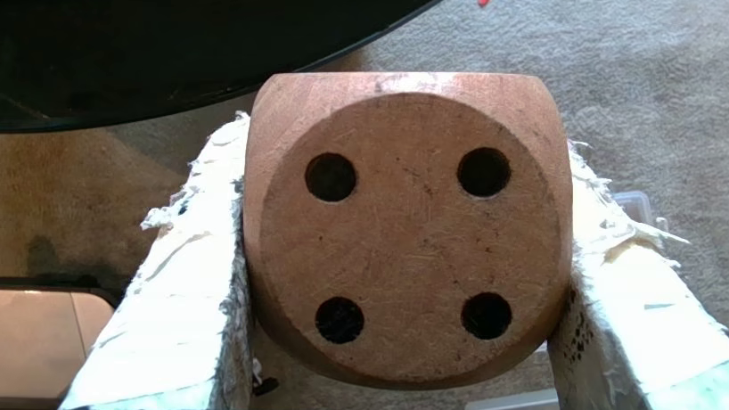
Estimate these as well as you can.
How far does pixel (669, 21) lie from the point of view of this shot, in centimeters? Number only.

79.2

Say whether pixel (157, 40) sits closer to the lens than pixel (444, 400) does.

yes

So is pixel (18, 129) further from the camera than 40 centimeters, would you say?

no

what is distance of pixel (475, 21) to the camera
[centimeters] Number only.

77.8

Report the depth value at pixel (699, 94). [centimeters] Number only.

78.3

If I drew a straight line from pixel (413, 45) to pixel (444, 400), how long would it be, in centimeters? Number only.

46.0

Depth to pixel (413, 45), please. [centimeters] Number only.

77.0

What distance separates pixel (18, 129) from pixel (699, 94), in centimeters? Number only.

80.8

